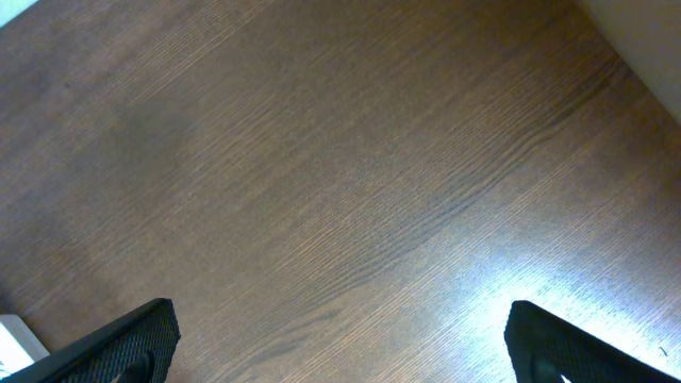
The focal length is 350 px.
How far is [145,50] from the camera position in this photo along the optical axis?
336mm

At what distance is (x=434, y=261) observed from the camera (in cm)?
32.3

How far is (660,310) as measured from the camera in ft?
1.054

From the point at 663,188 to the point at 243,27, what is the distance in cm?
43.6

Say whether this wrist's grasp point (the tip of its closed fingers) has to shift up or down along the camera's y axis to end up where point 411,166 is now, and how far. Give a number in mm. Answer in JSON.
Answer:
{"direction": "up", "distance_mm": 57}

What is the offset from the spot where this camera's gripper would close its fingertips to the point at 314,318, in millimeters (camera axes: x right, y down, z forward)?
(-21, 84, 225)

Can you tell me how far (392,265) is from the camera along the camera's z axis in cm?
32.3

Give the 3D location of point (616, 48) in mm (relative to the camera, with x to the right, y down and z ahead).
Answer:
(275, -140, 336)

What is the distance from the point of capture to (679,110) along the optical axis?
0.322 m

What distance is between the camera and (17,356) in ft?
0.886

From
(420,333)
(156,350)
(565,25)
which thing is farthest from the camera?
(565,25)

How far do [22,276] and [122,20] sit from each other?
262 millimetres

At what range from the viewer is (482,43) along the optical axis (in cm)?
33.8

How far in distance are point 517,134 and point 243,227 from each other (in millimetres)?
277

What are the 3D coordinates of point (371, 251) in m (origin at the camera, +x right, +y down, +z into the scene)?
(0.032, 0.057, 0.324)

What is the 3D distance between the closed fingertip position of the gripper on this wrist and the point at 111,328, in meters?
0.053

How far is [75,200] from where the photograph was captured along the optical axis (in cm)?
32.6

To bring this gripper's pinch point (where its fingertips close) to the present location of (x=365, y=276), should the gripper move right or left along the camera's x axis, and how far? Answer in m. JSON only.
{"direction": "right", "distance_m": 0.026}

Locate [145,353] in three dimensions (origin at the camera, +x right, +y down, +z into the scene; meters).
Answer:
(-0.045, 0.039, 0.081)

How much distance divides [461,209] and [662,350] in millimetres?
226

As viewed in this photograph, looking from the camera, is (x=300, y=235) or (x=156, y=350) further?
(x=300, y=235)

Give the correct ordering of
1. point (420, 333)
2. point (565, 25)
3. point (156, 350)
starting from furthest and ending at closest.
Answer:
point (565, 25)
point (420, 333)
point (156, 350)

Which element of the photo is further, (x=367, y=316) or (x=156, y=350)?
(x=367, y=316)

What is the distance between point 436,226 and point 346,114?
13.7cm

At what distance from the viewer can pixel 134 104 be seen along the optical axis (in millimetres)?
332

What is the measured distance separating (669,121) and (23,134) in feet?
2.054
